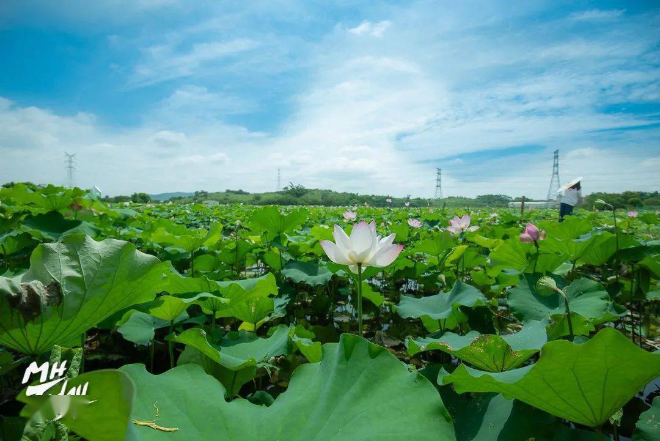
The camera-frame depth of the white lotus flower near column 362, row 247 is 1.116 m.
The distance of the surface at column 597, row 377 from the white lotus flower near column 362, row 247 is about 0.587 m.
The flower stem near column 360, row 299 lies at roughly 1.131 m from the camera.
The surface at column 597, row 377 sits 0.707 m from the camera.
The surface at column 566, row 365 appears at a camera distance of 0.694 m.
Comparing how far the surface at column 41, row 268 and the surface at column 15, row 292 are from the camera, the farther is the surface at column 41, row 268.
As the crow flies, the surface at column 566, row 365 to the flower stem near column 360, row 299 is 0.540 m.
